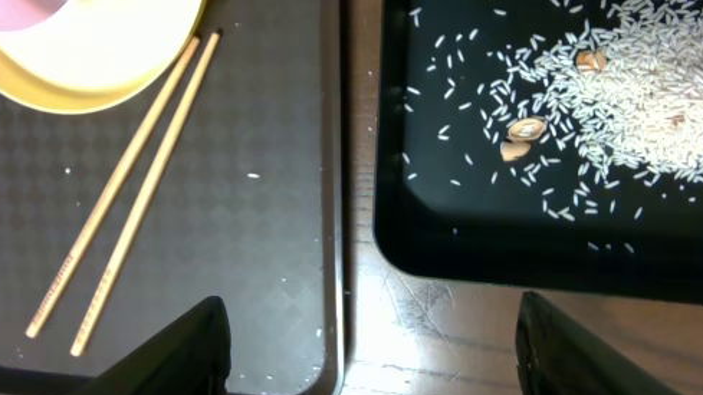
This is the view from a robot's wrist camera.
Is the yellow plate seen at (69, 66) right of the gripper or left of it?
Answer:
Left
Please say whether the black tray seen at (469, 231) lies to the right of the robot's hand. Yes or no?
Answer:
Yes
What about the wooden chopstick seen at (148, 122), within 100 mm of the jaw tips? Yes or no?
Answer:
No
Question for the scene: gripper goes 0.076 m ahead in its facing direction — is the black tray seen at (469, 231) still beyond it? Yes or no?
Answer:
Yes
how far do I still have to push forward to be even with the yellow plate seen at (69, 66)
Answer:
~0.214 m
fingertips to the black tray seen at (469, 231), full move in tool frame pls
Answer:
0.059 m right, 0.073 m down, 0.153 m forward
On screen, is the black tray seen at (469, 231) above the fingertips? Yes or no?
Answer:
Yes
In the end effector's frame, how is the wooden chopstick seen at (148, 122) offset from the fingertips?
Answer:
0.134 m left, 0.024 m down, 0.198 m forward
